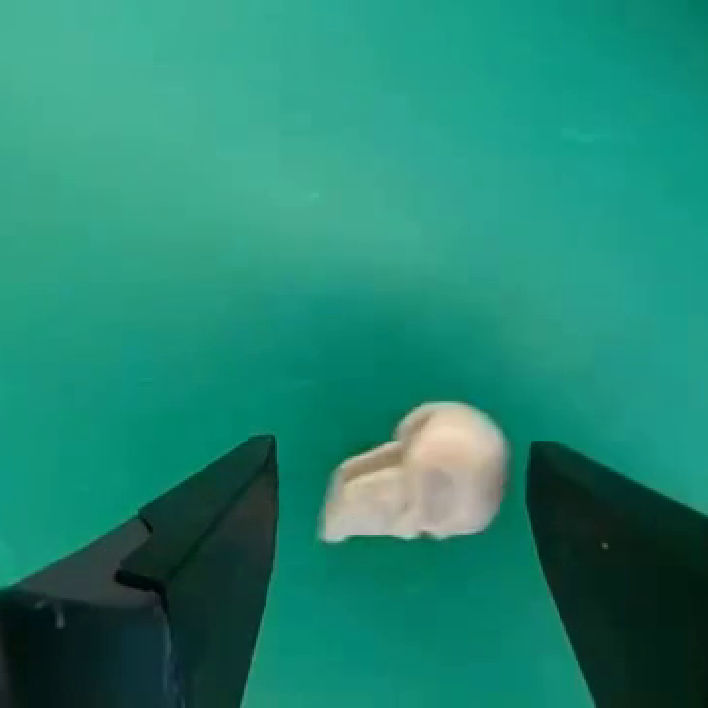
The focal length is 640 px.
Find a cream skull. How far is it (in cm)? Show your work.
Position in the image: (417, 476)
Edge pixels: (333, 473), (507, 467)
Apparent span = sqrt((507 - 333)**2 + (473 - 467)**2) = 174 px
Actual span ~ 3.0 cm
Depth = focal length * actual span / apparent span = 640 * 3.0 / 174 = 11.0 cm
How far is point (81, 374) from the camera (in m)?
0.124
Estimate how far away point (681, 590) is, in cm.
6.5
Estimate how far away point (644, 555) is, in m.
0.071
